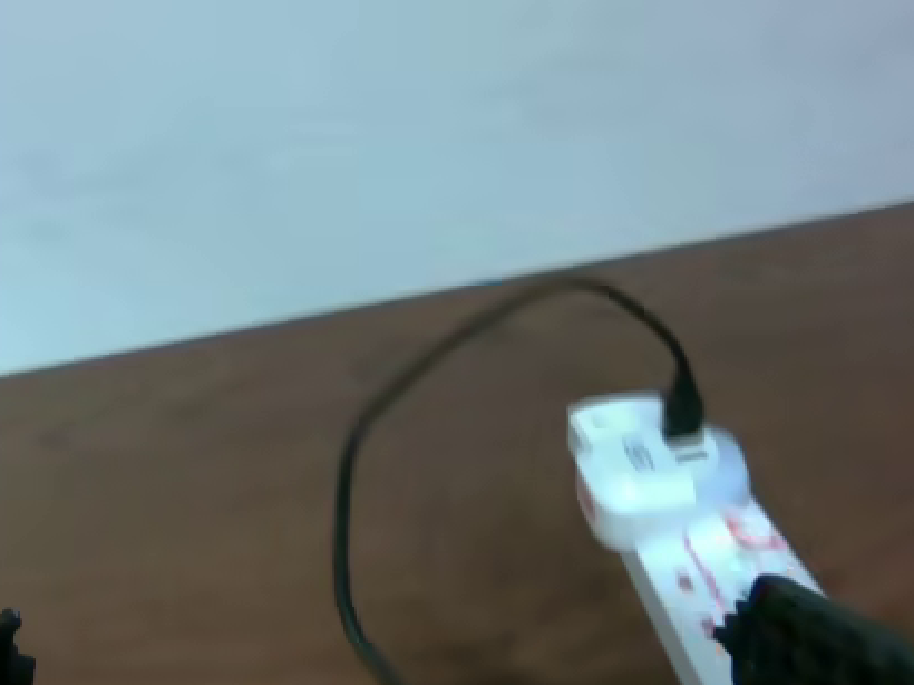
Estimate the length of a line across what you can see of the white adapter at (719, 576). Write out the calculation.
Actual size ≈ 6.7 cm
Endpoints: (648, 615), (784, 541)
Size in pixels = sqrt((784 - 648)^2 + (615 - 541)^2) = 155 px
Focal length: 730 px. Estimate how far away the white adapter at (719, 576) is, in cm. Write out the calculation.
Distance = focal length * actual size / size in pixels = 730 * 6.7 / 155 = 31.6 cm
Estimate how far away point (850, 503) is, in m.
0.351
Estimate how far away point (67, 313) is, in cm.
59.2
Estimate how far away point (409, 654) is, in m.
0.330
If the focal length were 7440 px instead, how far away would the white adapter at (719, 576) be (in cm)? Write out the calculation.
Distance = focal length * actual size / size in pixels = 7440 * 6.7 / 155 = 321.6 cm
